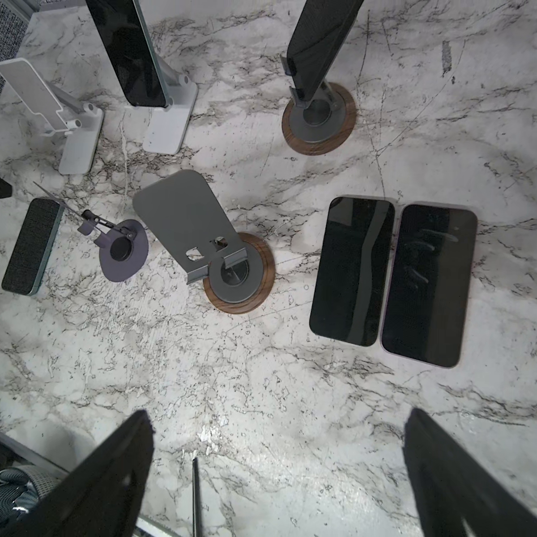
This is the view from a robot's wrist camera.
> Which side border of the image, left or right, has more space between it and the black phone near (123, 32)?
Right.
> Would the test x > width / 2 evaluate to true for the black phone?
No.
